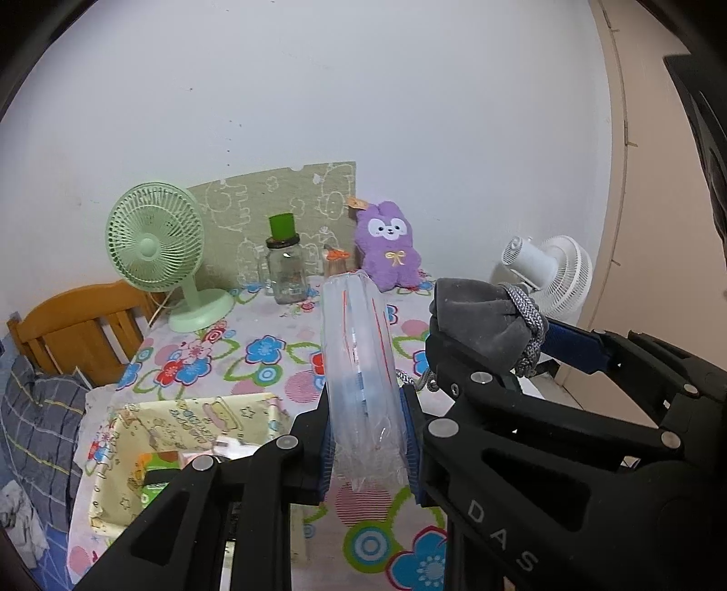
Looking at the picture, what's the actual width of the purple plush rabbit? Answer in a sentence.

My estimate is 5 inches.

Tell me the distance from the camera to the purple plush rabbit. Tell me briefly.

24 inches or so.

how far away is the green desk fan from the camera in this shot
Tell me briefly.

Depth: 14 inches.

